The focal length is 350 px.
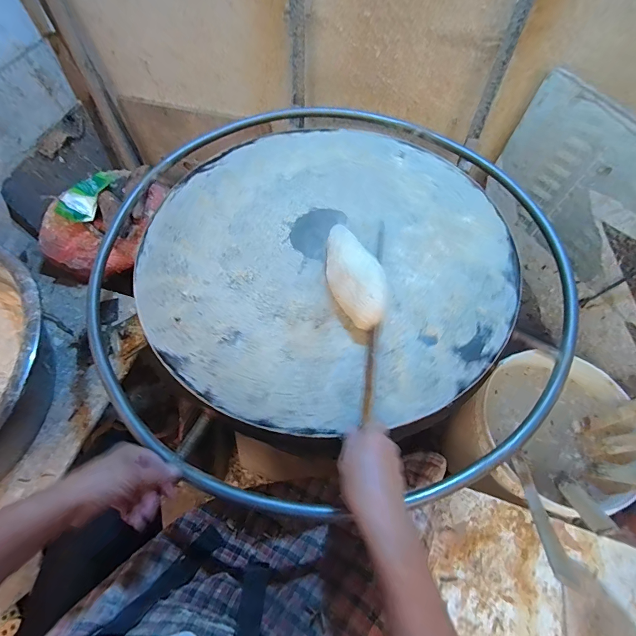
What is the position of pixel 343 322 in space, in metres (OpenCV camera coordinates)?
(0.039, 0.007, 0.521)

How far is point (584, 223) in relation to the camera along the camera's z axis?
29.25 inches

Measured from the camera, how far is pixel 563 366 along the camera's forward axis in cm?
51.7

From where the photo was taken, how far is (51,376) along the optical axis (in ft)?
2.219

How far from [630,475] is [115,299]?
1071 mm

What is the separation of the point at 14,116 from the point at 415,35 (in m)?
1.008

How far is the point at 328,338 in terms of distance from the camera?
0.511 m

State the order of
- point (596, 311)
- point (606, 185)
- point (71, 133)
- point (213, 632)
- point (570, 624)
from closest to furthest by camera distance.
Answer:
point (213, 632)
point (570, 624)
point (606, 185)
point (596, 311)
point (71, 133)

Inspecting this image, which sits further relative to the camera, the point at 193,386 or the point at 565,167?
the point at 565,167

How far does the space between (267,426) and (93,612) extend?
0.291 meters

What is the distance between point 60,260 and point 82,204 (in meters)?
0.139

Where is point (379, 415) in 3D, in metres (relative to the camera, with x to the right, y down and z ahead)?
(0.082, 0.129, 0.456)

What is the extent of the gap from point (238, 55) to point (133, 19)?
0.277 meters

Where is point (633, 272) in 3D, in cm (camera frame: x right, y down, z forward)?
(63.0, -9.1, 69.1)

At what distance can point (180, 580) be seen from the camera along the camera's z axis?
47.3 cm

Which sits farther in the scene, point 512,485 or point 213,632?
point 512,485

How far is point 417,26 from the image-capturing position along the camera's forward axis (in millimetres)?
731

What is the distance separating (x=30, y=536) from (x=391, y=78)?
1.024 m

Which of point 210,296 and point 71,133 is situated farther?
point 71,133

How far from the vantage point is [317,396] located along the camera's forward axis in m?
0.470

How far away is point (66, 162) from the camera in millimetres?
1004

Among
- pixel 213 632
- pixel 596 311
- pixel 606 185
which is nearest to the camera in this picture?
pixel 213 632

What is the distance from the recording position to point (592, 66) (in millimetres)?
706
